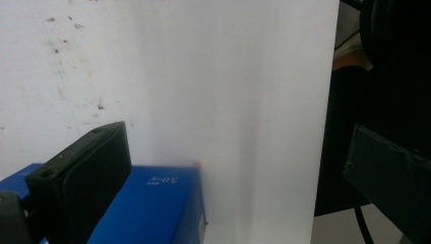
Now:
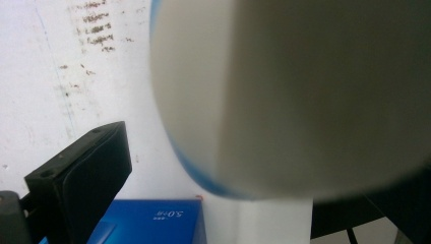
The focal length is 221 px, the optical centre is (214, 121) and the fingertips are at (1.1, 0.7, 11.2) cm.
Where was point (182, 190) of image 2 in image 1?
[179, 157]
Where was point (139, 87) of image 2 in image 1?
[131, 43]
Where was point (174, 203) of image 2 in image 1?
[170, 170]
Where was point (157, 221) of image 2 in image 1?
[150, 186]
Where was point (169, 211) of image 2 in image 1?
[163, 177]
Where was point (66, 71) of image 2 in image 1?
[54, 24]
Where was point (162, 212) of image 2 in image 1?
[156, 178]
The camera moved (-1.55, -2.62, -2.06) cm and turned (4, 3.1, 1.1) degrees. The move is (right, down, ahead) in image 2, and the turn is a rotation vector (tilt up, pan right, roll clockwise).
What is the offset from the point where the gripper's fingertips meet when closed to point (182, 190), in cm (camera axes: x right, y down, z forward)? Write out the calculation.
In image 1: (179, 157)
Lens distortion: small
With the camera's turn undone = (179, 157) rotated by (-4, -3.1, -1.1) degrees = (167, 174)
Disparity in y = 174 − 190 = -16 px
Pixels from centre = 174 − 121 = 53 px
Depth = (focal length × move down − pixels from centre × move ahead) / disparity = (221 × (-2.62) − 53 × (-2.06)) / (-16) = (-579.02 − (-109.18)) / (-16) = -469.84 / (-16) = 29.4 cm
Right of the camera = (x − centre x) × depth / focal length = (182 − 214) × 29.4 / 221 = -4.3 cm
Down from the camera = (y − centre y) × depth / focal length = (190 − 121) × 29.4 / 221 = 9.2 cm
Offset = (right, down, depth) − fingertips = (-4.3, 9.2, 29.4) − (1.1, 0.7, 11.2) = (-5.4, 8.5, 18.2) cm
Would the fingertips close on that exact spot? no
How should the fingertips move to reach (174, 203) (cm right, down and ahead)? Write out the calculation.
In image 1: (170, 170)
Lens distortion: small
With the camera's turn undone = (170, 170) rotated by (-4, -3.1, -1.1) degrees = (158, 188)
Disparity in x = 158 − 174 = -16 px
Pixels from centre = 158 − 214 = -56 px
Depth = (focal length × move right − pixels from centre × move ahead) / disparity = (221 × (-1.55) − (-56) × (-2.06)) / (-16) = (-342.55 − 115.36) / (-16) = -457.91 / (-16) = 28.6 cm
Right of the camera = (x − centre x) × depth / focal length = (174 − 214) × 28.6 / 221 = -5.2 cm
Down from the camera = (y − centre y) × depth / focal length = (203 − 121) × 28.6 / 221 = 10.6 cm
Offset = (right, down, depth) − fingertips = (-5.2, 10.6, 28.6) − (1.1, 0.7, 11.2) = (-6.3, 9.9, 17.4) cm
Would the fingertips close on that exact spot? no
